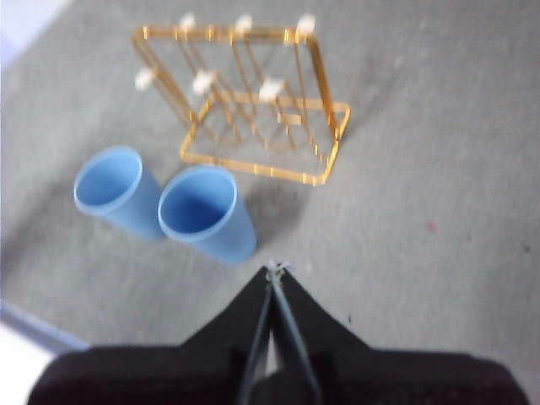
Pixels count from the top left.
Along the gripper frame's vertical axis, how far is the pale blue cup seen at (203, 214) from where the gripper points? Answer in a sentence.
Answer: In the gripper's frame, the vertical correction needed to align with the pale blue cup seen at (203, 214) is 10.3 cm down.
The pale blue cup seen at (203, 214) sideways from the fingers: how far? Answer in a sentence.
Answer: I need to move sideways to line up with the pale blue cup seen at (203, 214), and the move is 8.5 cm to the left.
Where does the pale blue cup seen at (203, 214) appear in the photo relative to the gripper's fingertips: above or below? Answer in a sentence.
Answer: In the photo, the pale blue cup seen at (203, 214) is above the gripper's fingertips.
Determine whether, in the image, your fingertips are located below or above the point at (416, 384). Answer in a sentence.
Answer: The fingertips appear above the point at (416, 384) in the image.
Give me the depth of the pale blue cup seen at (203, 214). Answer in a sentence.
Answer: The depth at the pale blue cup seen at (203, 214) is 44.5 cm.
